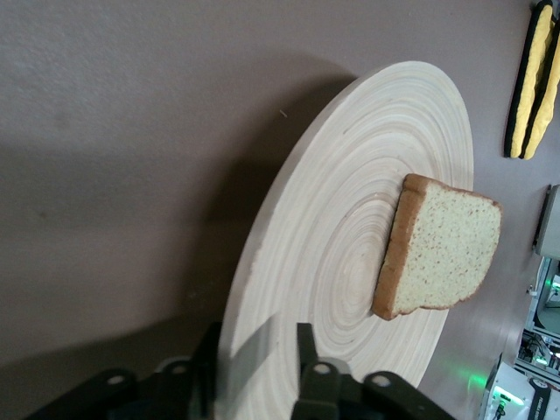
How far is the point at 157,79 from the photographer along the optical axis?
12.6 centimetres

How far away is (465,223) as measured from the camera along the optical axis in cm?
28.3

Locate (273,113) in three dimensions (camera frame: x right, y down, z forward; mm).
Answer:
(-5, -51, 172)

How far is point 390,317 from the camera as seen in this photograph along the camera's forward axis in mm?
262

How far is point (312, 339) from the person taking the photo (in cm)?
14.3

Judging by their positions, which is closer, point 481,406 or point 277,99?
point 277,99

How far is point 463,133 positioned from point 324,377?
23.5 cm

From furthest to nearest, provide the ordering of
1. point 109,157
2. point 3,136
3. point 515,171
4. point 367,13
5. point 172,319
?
point 515,171 > point 367,13 > point 172,319 > point 109,157 > point 3,136

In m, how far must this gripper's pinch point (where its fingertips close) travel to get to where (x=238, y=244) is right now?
0.049

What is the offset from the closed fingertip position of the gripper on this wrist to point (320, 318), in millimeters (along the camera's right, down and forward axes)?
(34, 3, 45)

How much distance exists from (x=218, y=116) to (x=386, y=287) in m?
0.183

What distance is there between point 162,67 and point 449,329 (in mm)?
569

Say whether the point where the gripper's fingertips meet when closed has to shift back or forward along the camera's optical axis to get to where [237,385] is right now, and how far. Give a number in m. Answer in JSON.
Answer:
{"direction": "back", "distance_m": 0.038}

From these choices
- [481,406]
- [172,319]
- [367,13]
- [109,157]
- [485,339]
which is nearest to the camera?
[109,157]

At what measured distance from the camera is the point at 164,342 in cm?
15.3

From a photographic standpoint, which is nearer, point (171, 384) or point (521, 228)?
point (171, 384)

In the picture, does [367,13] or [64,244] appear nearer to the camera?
[64,244]

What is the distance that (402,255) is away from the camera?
253mm

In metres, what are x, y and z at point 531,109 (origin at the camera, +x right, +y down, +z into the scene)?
(0.399, -0.167, 0.539)

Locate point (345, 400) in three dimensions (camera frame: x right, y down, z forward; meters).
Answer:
(0.020, 0.058, 0.105)

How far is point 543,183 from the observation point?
3.379 ft

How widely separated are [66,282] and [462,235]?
0.925ft

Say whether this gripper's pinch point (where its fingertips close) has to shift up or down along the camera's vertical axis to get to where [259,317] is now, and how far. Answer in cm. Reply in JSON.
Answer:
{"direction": "up", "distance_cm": 2.3}

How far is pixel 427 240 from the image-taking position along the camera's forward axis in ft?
0.855

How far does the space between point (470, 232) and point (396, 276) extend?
0.088 m

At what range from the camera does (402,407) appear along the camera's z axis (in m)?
0.095

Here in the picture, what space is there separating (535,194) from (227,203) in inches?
41.94
